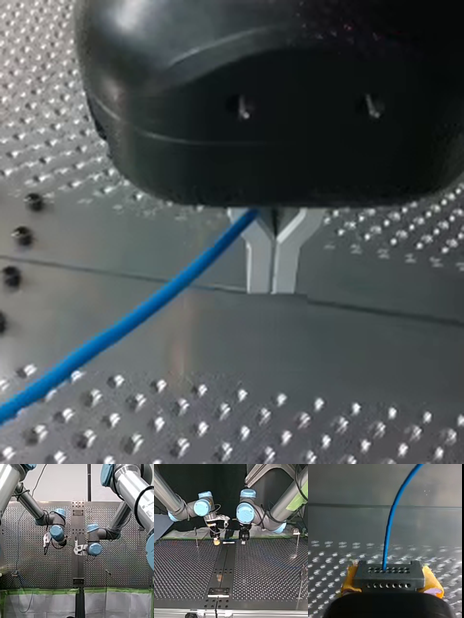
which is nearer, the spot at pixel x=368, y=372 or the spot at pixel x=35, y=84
spot at pixel x=368, y=372
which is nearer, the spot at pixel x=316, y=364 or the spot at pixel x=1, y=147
spot at pixel x=316, y=364
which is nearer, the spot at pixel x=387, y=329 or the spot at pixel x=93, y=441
spot at pixel x=93, y=441
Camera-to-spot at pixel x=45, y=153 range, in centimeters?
38.4
